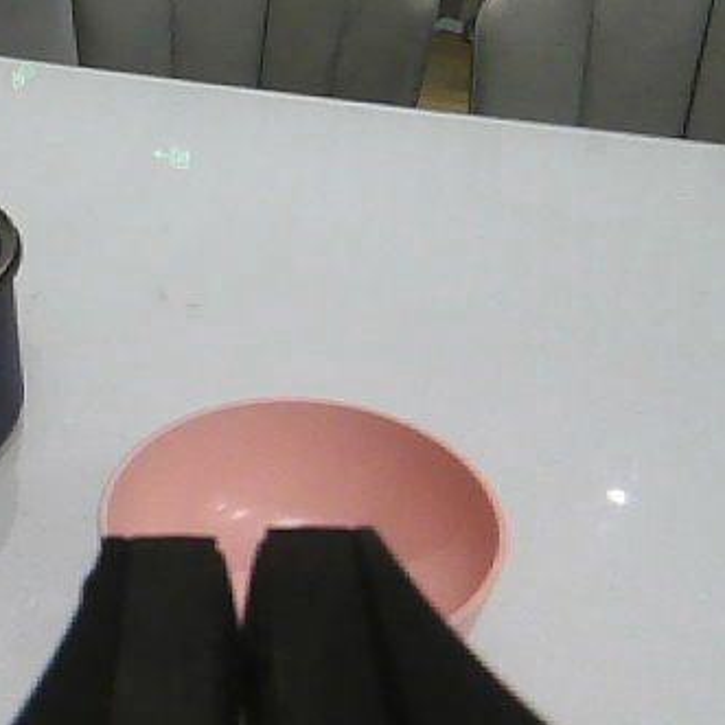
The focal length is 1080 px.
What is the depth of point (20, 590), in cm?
40.8
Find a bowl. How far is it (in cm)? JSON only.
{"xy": [252, 465], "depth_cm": 41.5}
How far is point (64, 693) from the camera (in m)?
0.08
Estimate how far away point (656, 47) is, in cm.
122.1
